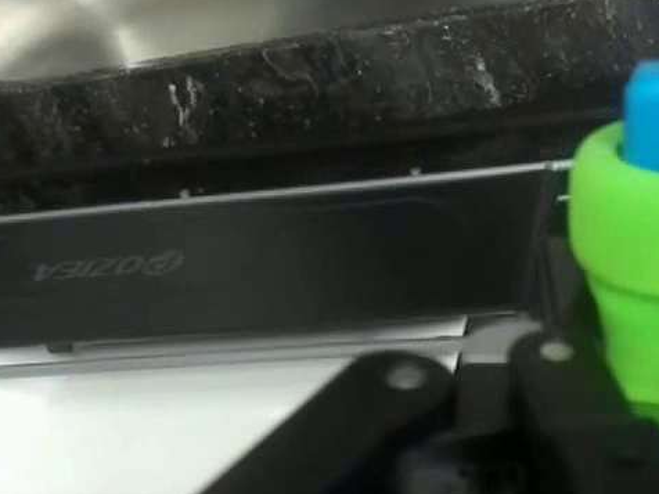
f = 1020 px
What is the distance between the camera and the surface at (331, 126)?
approx. 45.6 cm

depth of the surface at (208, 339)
approx. 34.1 cm

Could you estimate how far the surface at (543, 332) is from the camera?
approx. 13.0 cm

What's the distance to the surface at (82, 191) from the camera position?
approx. 47.6 cm

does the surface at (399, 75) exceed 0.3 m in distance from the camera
yes

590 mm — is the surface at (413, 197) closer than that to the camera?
yes

